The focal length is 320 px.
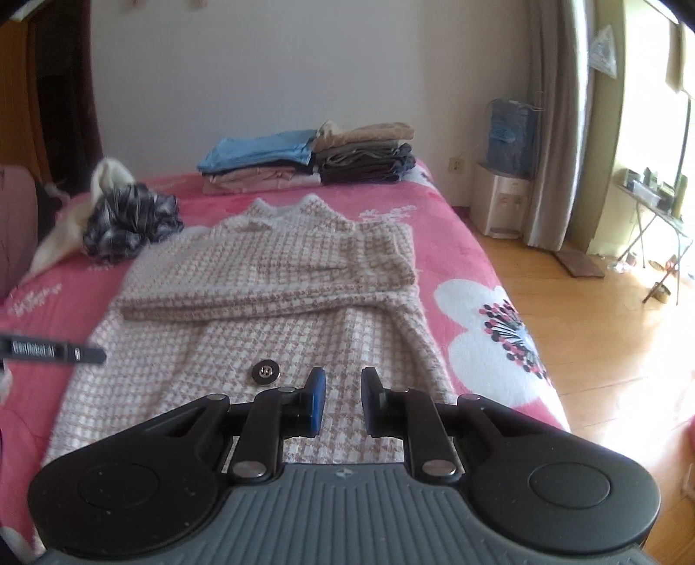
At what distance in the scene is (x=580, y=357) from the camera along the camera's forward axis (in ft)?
3.024

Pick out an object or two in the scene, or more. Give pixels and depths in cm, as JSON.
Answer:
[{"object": "dark button", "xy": [266, 373], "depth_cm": 29.2}, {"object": "crumpled dark plaid garment", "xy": [130, 222], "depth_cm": 50.0}]

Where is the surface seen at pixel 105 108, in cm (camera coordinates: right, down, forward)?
(-142.5, -111.9, 129.8)

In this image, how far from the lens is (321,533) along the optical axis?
0.041 meters

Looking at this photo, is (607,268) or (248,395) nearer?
(248,395)

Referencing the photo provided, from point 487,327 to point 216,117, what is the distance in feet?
5.552

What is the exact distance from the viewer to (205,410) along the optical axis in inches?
3.11

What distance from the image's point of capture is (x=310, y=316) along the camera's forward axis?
1.176 ft

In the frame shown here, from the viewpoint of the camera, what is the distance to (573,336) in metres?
1.006

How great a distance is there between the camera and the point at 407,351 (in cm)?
30.8

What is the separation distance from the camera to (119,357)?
1.028 feet

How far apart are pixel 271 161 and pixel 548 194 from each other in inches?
52.30

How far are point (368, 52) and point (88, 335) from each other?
1.610 metres

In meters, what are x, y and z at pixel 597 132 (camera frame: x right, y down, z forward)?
(1.252, -0.810, 1.085)

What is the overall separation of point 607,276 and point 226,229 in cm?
178.0

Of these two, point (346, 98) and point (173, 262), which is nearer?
point (173, 262)

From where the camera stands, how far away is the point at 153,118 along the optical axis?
4.577 feet

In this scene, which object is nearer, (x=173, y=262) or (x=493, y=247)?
(x=173, y=262)
